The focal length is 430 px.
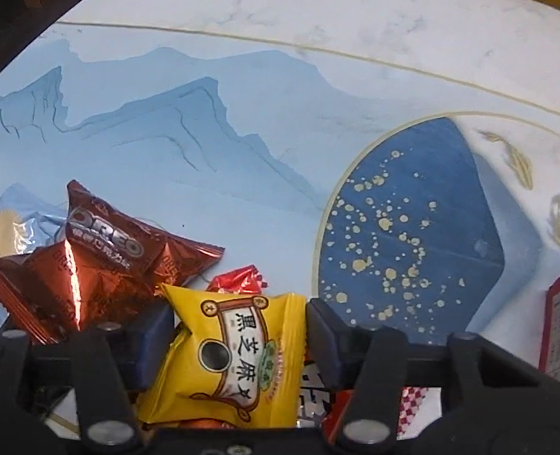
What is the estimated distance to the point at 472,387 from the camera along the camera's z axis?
7.2cm

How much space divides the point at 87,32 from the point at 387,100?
264 millimetres

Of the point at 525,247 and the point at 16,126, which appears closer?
the point at 525,247

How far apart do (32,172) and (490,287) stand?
0.283m

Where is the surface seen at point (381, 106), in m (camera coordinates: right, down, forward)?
(0.068, -0.079, 0.274)

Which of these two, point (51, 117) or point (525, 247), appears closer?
point (525, 247)

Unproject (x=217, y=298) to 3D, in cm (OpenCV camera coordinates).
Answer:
(-2.0, 2.3, 13.7)

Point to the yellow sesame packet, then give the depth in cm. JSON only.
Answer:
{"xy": [233, 361], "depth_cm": 12.7}

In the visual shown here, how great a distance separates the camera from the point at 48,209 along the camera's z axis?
8.68 inches

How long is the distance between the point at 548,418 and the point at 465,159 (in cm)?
21.9

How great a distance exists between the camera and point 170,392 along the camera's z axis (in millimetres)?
118

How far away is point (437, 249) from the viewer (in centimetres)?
22.0

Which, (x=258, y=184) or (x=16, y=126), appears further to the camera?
(x=16, y=126)

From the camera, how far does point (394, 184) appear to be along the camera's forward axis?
0.242 m

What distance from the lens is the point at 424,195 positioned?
23.8 centimetres

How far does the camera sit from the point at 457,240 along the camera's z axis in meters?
0.223

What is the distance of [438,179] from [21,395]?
234 millimetres

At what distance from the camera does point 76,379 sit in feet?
0.228
